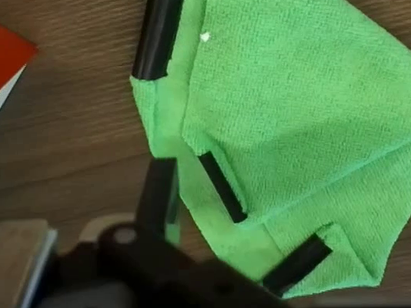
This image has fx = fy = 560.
Determine whether the towel located at (308, 60) is narrower than 40 cm. Yes or no?
=> yes
From the camera, how far is the towel located at (308, 60) in cm? Reply in plain English.
=> The photo places the towel located at (308, 60) at a depth of 29.6 cm.
